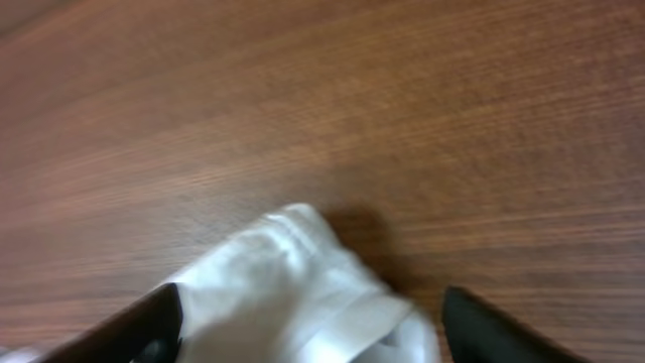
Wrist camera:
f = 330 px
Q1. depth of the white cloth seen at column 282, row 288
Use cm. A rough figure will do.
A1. 13 cm

